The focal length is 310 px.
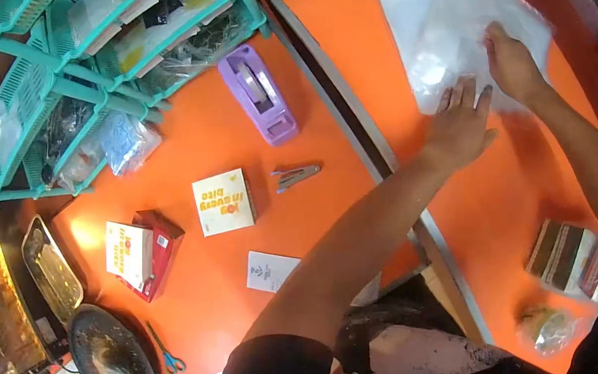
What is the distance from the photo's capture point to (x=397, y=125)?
1.572 feet

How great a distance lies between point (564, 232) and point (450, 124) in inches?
11.45

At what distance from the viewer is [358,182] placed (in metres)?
0.59

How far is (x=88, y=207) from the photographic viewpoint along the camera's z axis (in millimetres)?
742

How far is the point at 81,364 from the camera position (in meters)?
0.64

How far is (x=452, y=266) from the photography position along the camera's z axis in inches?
19.02

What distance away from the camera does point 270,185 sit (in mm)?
620

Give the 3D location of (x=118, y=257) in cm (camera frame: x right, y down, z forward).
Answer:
(-38.1, 13.6, 54.8)

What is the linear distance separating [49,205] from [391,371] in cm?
105.1

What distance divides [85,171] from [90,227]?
8.71 inches

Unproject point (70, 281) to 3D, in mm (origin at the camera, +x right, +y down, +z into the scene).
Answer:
(-716, 263, 717)

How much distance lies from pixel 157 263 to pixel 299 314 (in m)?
0.43

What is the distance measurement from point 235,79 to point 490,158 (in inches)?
19.39

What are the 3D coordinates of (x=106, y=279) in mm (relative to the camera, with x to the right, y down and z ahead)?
(-562, 245, 722)

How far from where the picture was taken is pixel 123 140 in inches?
22.84

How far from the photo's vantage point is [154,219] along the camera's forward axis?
611 mm

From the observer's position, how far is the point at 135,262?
536 millimetres
